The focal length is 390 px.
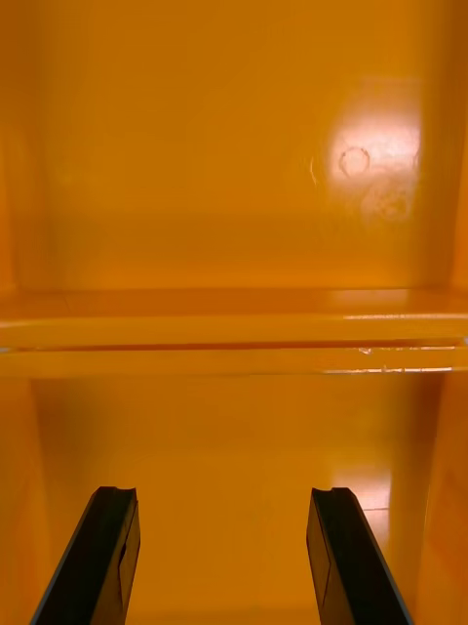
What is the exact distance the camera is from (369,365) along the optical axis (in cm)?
21.5

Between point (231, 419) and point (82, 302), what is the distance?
0.443 feet

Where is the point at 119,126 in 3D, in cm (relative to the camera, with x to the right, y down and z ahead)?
(-6.7, -11.7, 24.1)

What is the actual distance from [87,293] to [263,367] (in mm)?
131

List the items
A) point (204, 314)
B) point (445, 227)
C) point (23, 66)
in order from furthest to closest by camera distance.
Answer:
point (445, 227) → point (23, 66) → point (204, 314)

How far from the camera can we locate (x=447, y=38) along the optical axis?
0.794ft

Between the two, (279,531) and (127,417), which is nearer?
(127,417)

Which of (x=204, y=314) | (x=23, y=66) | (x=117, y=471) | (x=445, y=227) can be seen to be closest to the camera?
(x=204, y=314)

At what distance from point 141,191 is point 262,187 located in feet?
0.259

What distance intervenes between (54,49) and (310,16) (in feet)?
0.519

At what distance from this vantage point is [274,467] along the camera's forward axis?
29.5 centimetres

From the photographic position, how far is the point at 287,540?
1.015 feet

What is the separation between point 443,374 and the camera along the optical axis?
0.287 meters

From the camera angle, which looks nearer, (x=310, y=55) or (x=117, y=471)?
(x=310, y=55)

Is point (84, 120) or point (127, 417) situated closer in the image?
point (84, 120)

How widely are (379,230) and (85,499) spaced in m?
0.293

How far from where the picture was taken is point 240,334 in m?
0.206

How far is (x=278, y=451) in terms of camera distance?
29.3 centimetres

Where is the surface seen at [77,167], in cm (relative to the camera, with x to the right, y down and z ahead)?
(-9.5, -9.2, 24.5)

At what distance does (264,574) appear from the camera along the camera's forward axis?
31.5 cm

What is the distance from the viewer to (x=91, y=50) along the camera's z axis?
0.232 meters

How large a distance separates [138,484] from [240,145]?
0.255 meters

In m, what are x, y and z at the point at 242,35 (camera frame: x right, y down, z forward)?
(0.010, -0.170, 0.235)
